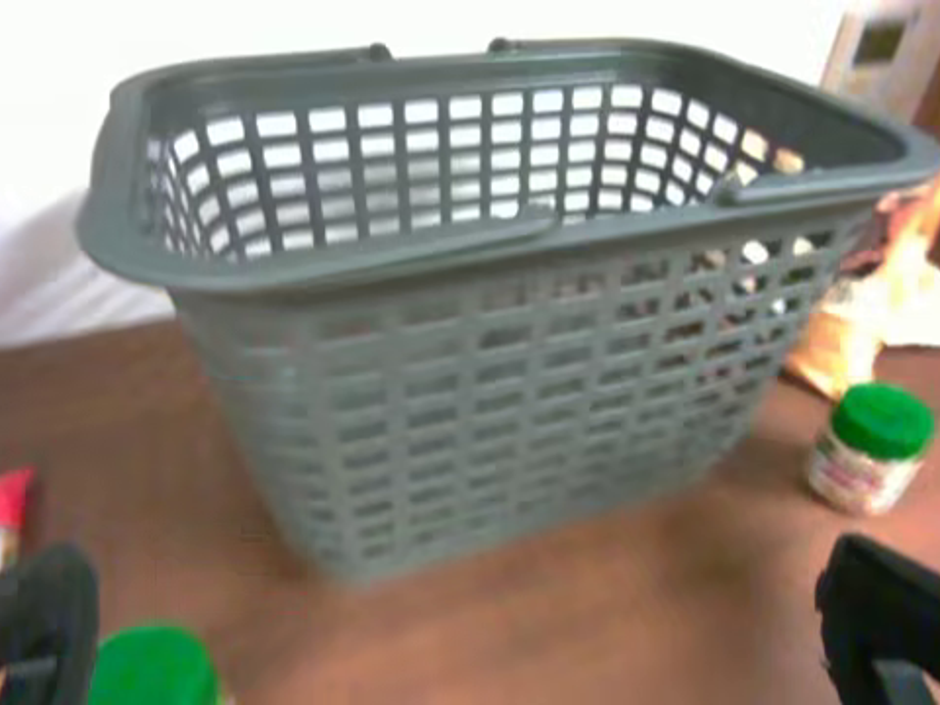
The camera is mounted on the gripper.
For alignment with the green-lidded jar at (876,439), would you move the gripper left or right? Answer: To bring the tool in line with the green-lidded jar at (876,439), nudge it right.
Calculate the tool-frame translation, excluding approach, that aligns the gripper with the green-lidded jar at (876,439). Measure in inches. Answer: To line the gripper up with the green-lidded jar at (876,439) in its own frame, it should move 10.6 in right and 7.0 in down.
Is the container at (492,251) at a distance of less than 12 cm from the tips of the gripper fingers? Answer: no
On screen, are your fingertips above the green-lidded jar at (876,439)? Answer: No.
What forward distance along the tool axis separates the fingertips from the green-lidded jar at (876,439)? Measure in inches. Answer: The approach-axis offset between the TCP and the green-lidded jar at (876,439) is 12.0 in.
